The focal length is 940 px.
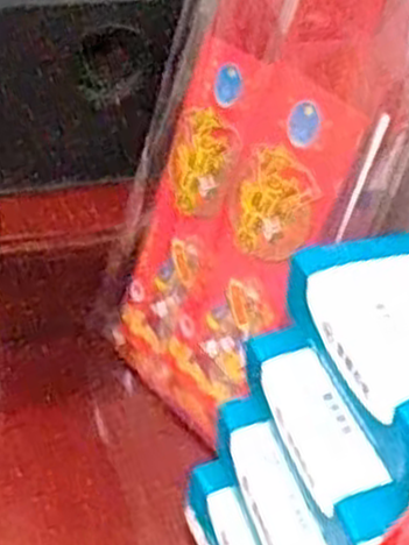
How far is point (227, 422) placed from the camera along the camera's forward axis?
650 mm

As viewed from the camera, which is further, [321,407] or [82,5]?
[82,5]

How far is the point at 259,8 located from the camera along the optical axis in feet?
2.180

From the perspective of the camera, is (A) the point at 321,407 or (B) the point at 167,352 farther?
(B) the point at 167,352

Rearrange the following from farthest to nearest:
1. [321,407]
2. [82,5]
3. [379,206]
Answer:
[82,5]
[379,206]
[321,407]

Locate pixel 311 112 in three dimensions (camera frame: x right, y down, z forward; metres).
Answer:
(0.073, -0.108, 0.633)

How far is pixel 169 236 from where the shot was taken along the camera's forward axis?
0.764m

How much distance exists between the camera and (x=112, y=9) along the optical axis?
734 mm

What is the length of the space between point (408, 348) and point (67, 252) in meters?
0.348

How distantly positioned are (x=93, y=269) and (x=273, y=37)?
0.260 m

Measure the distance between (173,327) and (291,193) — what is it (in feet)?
0.565

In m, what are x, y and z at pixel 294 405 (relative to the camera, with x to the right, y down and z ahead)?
(0.054, 0.080, 0.598)

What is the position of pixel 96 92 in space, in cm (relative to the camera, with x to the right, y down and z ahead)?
(-9.1, -15.0, 77.4)

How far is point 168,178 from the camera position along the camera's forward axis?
2.475 feet

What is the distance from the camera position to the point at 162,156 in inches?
30.05

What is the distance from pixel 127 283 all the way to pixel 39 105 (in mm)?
169

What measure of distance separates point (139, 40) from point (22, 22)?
96 millimetres

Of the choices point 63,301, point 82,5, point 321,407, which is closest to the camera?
point 321,407

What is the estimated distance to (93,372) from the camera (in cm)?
82.2

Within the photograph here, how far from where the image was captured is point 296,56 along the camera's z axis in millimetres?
649

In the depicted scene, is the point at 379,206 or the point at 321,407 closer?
the point at 321,407

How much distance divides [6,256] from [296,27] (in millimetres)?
311

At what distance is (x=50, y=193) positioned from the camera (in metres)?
0.795
